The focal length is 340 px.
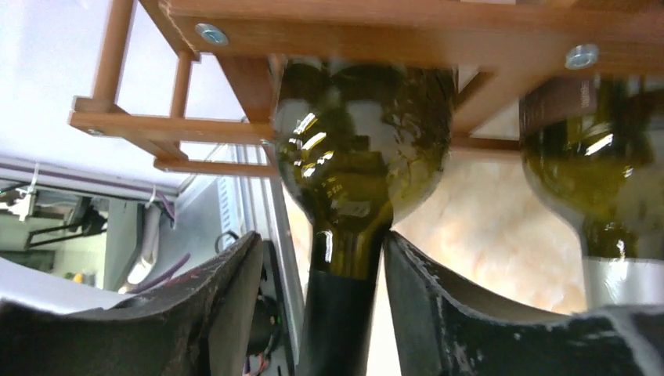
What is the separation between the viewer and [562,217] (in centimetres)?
15.0

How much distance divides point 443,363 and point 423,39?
79 mm

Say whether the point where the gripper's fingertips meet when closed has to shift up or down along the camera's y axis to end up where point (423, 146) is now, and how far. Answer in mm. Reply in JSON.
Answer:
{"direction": "up", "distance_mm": 36}

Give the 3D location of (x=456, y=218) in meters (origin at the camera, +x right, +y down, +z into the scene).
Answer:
(0.100, 0.023, 0.270)

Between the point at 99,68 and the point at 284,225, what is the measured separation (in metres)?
0.263

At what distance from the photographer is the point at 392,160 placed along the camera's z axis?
11.3 centimetres

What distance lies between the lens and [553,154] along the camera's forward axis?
13.9cm

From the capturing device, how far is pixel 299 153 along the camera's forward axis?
117 mm

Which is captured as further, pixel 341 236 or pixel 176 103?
pixel 176 103

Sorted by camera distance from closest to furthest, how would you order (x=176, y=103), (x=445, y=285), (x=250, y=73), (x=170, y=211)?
1. (x=445, y=285)
2. (x=250, y=73)
3. (x=176, y=103)
4. (x=170, y=211)

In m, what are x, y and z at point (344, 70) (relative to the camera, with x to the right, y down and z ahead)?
(0.004, -0.039, 0.110)

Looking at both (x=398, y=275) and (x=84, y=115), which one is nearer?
(x=398, y=275)

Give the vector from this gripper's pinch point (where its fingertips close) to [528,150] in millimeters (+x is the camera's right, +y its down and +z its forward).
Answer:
(93, -38, 3)

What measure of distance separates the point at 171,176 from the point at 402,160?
0.613 metres

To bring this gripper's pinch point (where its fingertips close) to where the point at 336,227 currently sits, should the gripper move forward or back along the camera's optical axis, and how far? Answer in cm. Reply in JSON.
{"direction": "back", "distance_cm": 3.2}

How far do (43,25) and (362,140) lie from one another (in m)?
0.415

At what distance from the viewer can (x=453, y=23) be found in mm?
83

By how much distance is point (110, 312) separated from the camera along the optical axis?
0.061 metres

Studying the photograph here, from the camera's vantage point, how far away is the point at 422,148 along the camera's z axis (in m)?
0.118

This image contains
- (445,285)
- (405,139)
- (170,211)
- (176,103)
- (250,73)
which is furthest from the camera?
(170,211)

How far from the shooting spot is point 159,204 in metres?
0.656

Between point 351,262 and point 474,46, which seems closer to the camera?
point 474,46

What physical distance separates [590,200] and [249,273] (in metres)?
0.135

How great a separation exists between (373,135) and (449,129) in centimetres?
3.9

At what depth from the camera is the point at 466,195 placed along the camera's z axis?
0.269m

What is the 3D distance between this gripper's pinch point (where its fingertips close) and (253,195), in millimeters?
349

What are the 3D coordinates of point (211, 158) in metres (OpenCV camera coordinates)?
(-0.211, -0.055, 0.592)
